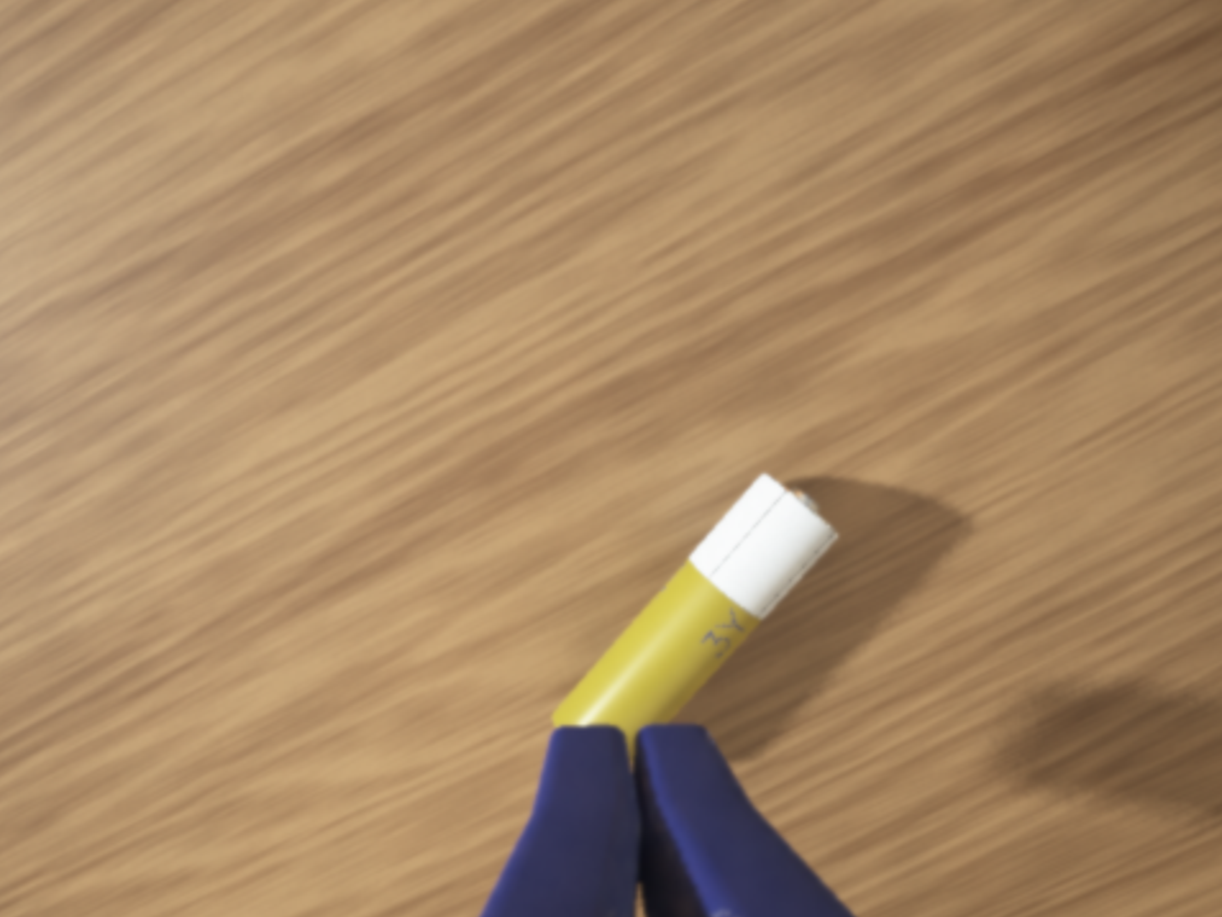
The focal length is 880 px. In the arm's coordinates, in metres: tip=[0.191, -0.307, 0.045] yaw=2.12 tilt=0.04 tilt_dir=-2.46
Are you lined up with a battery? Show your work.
Battery: at (703, 613)
Spot straight below the gripper: (615, 709)
Offset right in the picture ≈ 0.013 m
Offset up in the picture ≈ 0.015 m
Picture right, in the arm's axes = (cos(yaw), sin(yaw)) = (cos(2.12), sin(2.12)) = (-0.522, 0.853)
Picture up, in the arm's axes = (-sin(yaw), cos(yaw)) = (-0.853, -0.522)
Move = offset right × picture right + offset up × picture up = 0.013 × (-0.522, 0.853) + 0.015 × (-0.853, -0.522) = (-0.020, 0.003) m
Goal = tip + move = (0.191, -0.307) + (-0.020, 0.003) = (0.171, -0.304) m
Distance to move = √((-0.020)² + 0.003²) = 0.02022 m
Lined up (within 0.02 m)? 0.02022 ≥ 0.02, so no
